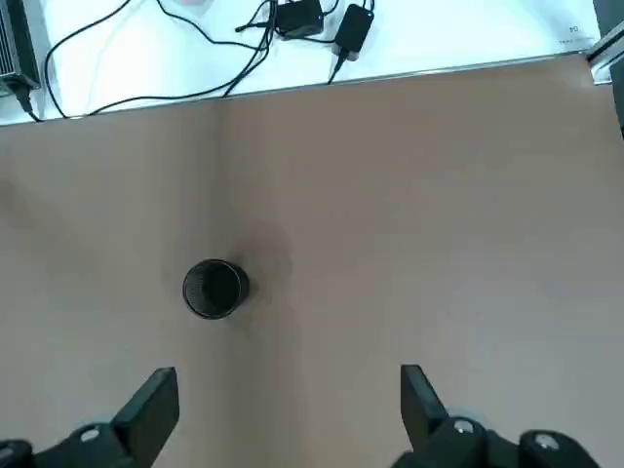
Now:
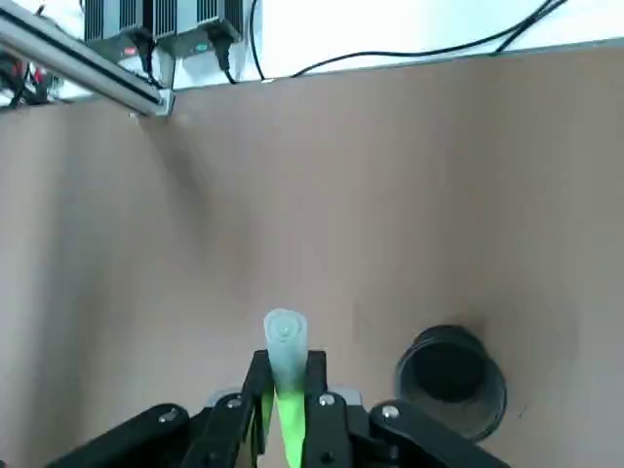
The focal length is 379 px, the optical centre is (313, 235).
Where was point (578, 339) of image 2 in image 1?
[289, 253]
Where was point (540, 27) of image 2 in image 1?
[246, 80]
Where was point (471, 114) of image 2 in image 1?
[214, 133]
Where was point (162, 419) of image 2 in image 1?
on the gripper
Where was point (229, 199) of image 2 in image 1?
[51, 210]
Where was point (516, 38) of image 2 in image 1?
[233, 87]
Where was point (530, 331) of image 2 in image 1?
[266, 255]
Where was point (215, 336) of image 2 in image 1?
[58, 316]
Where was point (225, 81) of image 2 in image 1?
[30, 120]
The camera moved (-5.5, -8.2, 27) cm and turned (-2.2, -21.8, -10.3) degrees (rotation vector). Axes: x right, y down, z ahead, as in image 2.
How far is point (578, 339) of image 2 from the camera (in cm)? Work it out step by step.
In image 1: (289, 253)
Lens distortion: small
Without the rotation = (289, 253) rotated by (2.2, 21.8, 10.3) degrees = (435, 248)
Parallax in x = 435 - 578 = -143 px
Pixels from centre = 435 - 313 = 122 px
Depth = (focal length * move right - pixels from centre * move ahead) / parallax = (379 * (-5.5) - 122 * 27) / (-143) = (-2084.5 - 3294) / (-143) = -5378.5 / (-143) = 37.6 cm
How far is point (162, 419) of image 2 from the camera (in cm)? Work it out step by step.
In image 1: it moves with the camera, so can't triangulate
Estimated depth ≈ 10.1 cm
